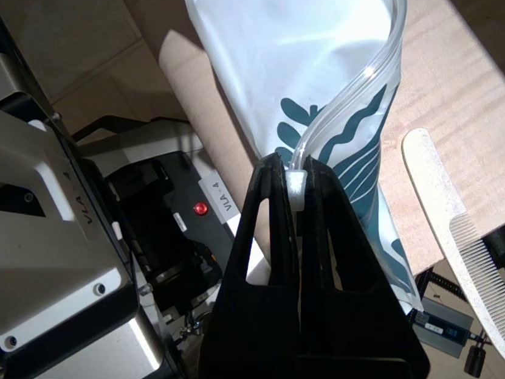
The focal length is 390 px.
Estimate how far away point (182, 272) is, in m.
0.84
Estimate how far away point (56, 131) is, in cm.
43.0
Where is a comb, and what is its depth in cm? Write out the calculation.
Pixel: (461, 245)
Edges: (447, 260), (482, 242)
Apparent size = √((482 - 447)² + (260 - 242)²) = 39 px
Physical size ≈ 2.7 cm
Depth = focal length · physical size / apparent size = 390 · 2.7 / 39 = 27.0 cm
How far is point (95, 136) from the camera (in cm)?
90.4
